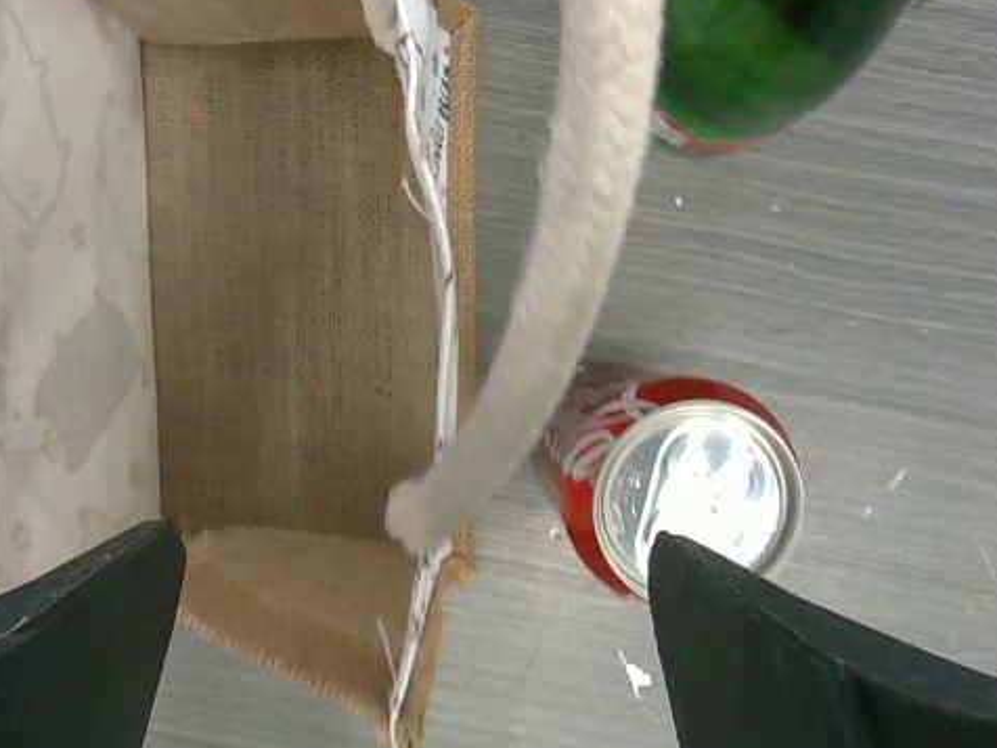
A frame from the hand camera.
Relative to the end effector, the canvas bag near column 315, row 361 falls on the left.
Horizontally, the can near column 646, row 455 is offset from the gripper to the right.
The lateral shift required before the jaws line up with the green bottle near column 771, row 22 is 4 inches right.
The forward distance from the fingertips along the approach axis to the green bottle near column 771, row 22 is 5 inches.
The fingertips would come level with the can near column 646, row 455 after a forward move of 2 inches.
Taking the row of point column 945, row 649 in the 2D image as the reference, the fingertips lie above it.
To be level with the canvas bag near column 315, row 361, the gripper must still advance 6 inches.
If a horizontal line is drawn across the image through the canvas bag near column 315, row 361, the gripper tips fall below it.
